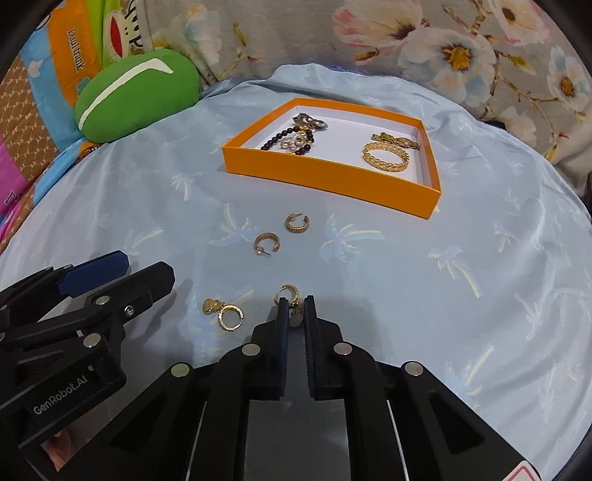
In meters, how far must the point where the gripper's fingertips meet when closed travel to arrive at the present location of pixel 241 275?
0.044

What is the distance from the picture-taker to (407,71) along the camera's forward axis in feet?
1.091

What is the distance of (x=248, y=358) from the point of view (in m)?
0.073

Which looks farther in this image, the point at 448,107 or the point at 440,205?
the point at 448,107

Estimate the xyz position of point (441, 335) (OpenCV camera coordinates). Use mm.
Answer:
(88, 53, 113)

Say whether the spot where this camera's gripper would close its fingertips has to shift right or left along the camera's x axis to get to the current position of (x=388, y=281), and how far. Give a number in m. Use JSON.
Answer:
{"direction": "right", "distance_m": 0.058}

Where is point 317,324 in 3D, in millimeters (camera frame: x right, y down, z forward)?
(8, 32, 94)

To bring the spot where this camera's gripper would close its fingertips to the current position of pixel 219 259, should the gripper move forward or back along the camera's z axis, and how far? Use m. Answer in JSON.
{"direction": "forward", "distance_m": 0.023}

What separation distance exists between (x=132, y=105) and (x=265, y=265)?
0.527m

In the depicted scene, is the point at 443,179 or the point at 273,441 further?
the point at 443,179

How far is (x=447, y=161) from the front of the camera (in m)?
0.247

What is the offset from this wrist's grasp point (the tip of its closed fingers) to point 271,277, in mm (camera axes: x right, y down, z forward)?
(-17, -18, 14)

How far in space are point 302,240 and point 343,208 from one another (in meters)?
0.050

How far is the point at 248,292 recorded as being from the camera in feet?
0.448

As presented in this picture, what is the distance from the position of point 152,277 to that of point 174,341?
1.69 inches

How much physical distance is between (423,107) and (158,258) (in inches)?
17.81

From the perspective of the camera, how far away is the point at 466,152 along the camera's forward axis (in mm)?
253

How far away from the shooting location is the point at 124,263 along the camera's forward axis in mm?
130

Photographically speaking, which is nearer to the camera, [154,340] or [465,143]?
[154,340]

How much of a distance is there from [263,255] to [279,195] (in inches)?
2.62

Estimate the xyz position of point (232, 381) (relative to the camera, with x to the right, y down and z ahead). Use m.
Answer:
(-0.021, 0.042, 0.062)

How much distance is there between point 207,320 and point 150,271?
0.045m

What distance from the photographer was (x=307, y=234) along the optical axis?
167 mm

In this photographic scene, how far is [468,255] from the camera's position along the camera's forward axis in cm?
15.2

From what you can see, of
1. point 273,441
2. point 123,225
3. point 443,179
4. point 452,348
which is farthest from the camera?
point 443,179

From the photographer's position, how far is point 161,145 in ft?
0.944

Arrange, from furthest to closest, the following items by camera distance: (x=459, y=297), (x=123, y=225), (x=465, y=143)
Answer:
(x=465, y=143) > (x=123, y=225) > (x=459, y=297)
